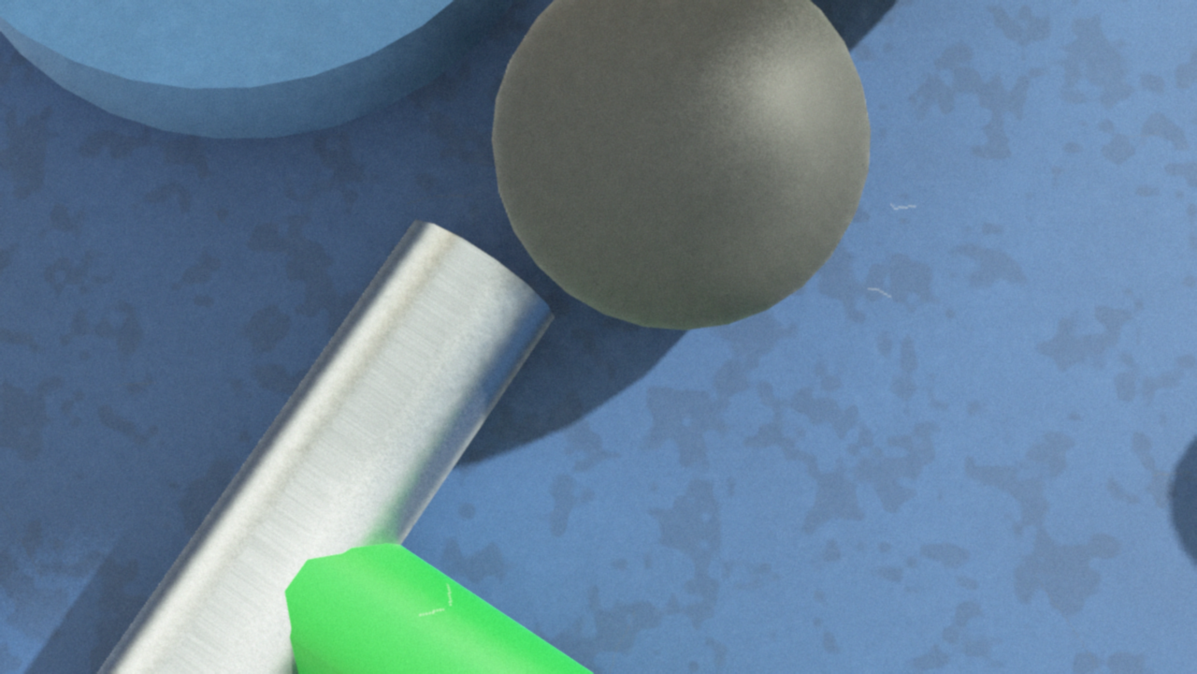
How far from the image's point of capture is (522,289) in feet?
0.95

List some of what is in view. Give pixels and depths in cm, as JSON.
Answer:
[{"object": "ball", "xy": [681, 153], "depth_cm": 26.2}]

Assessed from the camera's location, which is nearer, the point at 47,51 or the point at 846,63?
the point at 846,63

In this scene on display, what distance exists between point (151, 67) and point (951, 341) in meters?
0.13

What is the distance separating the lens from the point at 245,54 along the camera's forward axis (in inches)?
11.71

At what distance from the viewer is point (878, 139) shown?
32.1cm

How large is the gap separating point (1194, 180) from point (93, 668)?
19.5cm

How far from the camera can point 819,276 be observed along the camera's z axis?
0.32 m

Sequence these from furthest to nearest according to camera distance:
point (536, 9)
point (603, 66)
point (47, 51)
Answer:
point (536, 9), point (47, 51), point (603, 66)

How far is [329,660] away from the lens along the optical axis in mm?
278

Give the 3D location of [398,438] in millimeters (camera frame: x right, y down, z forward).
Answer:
(-29, 15, 283)

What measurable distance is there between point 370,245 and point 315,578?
6.3 cm

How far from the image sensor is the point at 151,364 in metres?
0.31

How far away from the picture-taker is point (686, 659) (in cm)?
30.1

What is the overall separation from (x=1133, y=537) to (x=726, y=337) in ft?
0.24

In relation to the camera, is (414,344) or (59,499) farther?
(59,499)

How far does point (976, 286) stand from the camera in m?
0.32

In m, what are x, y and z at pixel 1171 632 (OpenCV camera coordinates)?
(0.090, 0.046, 0.303)
